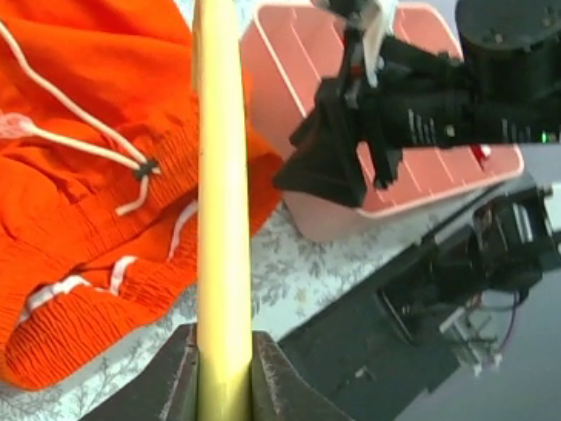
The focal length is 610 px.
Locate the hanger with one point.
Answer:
[222, 198]

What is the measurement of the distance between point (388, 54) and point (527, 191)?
24.4 cm

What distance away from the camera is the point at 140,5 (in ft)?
1.723

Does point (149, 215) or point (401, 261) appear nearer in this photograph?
point (149, 215)

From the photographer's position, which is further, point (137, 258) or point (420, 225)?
point (420, 225)

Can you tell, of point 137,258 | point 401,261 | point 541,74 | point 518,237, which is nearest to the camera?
point 541,74

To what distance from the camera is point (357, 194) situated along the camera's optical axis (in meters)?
0.443

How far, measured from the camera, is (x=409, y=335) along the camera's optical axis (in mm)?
617

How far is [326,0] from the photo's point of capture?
365mm

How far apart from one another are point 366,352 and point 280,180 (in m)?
0.208

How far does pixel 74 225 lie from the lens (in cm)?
45.2

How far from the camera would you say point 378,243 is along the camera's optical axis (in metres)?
0.658

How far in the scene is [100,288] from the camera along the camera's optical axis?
1.468 ft

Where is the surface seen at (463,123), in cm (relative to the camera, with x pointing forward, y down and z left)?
(39.1, -5.3, -11.3)

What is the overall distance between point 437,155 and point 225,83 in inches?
21.25

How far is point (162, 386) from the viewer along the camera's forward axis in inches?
3.80

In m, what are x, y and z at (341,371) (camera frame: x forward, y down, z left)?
(0.552, 0.148, -0.057)
